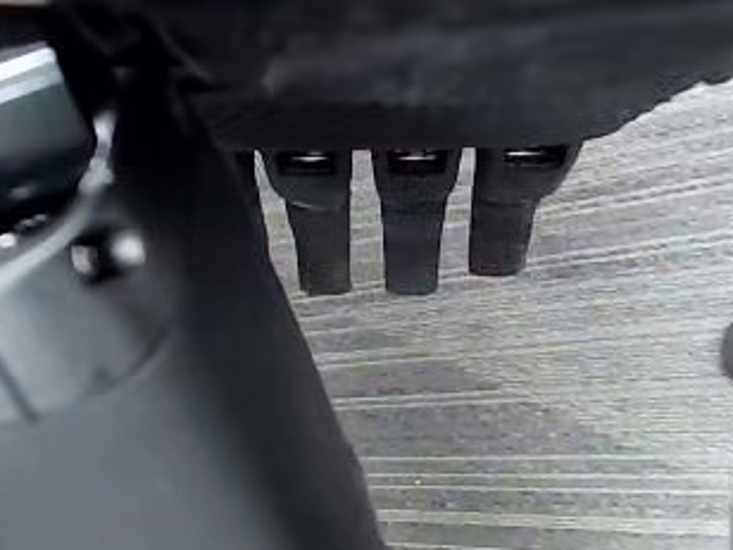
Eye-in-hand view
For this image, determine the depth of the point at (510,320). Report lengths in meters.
about 0.649 m

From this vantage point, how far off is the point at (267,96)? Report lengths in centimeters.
about 7.0 cm

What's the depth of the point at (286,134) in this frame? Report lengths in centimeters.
about 8.6 cm

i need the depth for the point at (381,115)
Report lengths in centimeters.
about 8.2 cm

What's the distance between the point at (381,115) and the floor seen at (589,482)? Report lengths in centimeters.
about 59.0 cm

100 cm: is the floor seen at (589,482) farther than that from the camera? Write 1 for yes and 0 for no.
0

